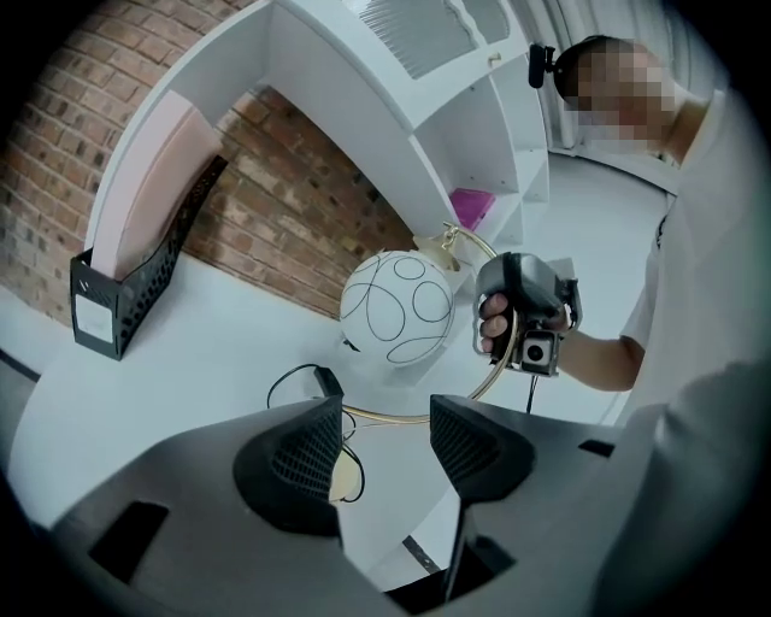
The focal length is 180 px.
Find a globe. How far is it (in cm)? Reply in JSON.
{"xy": [398, 307], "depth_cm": 16.4}
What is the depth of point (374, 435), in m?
0.525
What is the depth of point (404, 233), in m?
0.712
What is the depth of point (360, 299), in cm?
17.1
